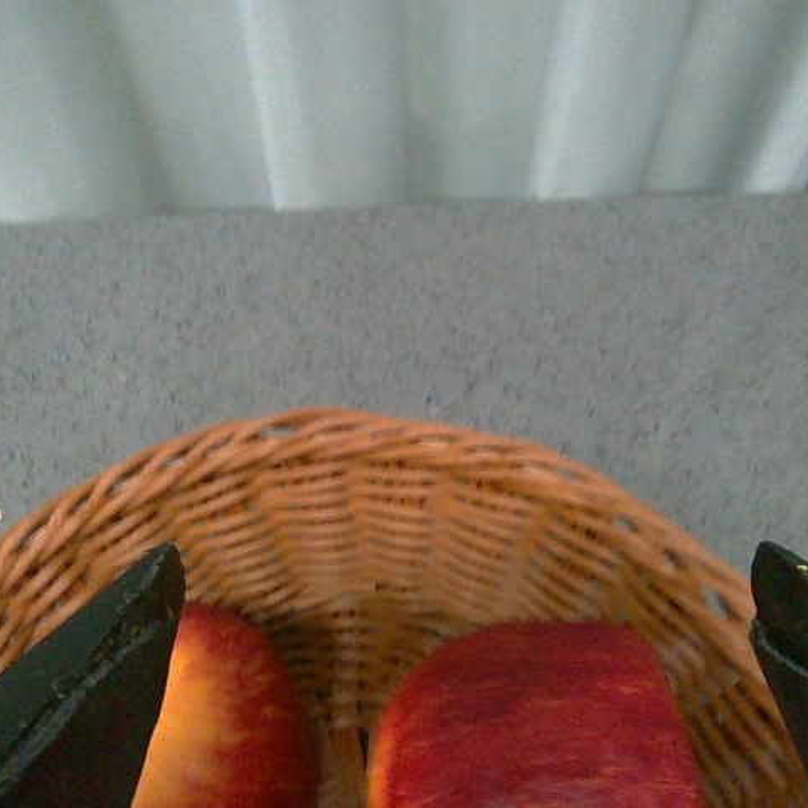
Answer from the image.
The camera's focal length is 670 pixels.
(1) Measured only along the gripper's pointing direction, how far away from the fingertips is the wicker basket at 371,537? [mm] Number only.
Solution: 71
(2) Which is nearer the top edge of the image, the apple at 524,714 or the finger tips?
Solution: the finger tips
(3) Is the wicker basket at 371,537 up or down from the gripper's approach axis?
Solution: down
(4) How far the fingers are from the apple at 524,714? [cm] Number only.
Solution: 4.4
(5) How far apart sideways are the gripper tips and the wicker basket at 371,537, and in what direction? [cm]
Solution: left by 1.5
